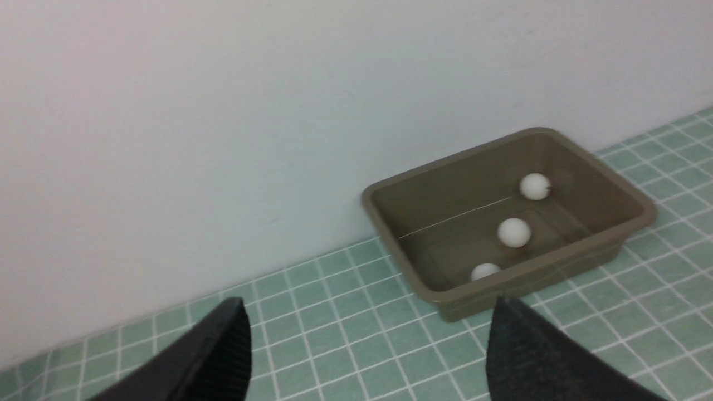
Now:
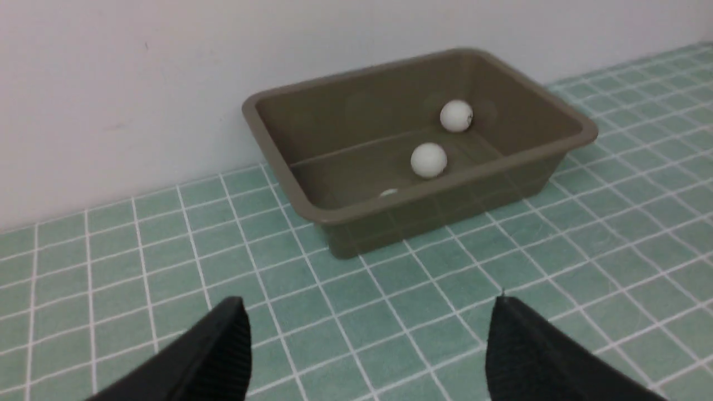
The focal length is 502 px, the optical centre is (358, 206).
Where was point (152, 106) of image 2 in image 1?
[300, 205]
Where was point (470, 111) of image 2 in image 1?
[547, 183]
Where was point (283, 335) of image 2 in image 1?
[410, 386]
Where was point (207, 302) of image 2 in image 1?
[351, 357]
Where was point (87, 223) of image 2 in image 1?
[256, 291]
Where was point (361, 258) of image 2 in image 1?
[464, 322]
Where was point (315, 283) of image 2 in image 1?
[430, 342]
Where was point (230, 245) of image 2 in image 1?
[362, 309]
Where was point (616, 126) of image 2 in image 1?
[684, 187]
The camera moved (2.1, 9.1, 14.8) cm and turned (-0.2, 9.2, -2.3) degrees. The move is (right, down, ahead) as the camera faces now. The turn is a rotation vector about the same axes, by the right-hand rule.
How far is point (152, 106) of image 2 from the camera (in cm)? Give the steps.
Same point in image 1: (300, 205)
Lens distortion: small
With the camera's turn undone = (300, 205) rotated by (0.2, -9.2, 2.3) degrees = (216, 199)
Disparity in y = 199 - 106 = 93 px
Pixels from centre = 199 - 206 = -7 px
Depth = (focal length * move down - pixels from centre * move ahead) / disparity = (502 * 9.1 - (-7) * 14.8) / 93 = (4568.2 - (-103.6)) / 93 = 4671.8 / 93 = 50.2 cm
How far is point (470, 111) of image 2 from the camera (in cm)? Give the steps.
Same point in image 1: (547, 183)
Lens distortion: small
With the camera's turn undone = (547, 183) rotated by (0.2, -9.2, 2.3) degrees = (460, 188)
Disparity in y = 188 - 111 = 77 px
Pixels from centre = 188 - 206 = -18 px
Depth = (focal length * move down - pixels from centre * move ahead) / disparity = (502 * 9.1 - (-18) * 14.8) / 77 = (4568.2 - (-266.4)) / 77 = 4834.6 / 77 = 62.8 cm
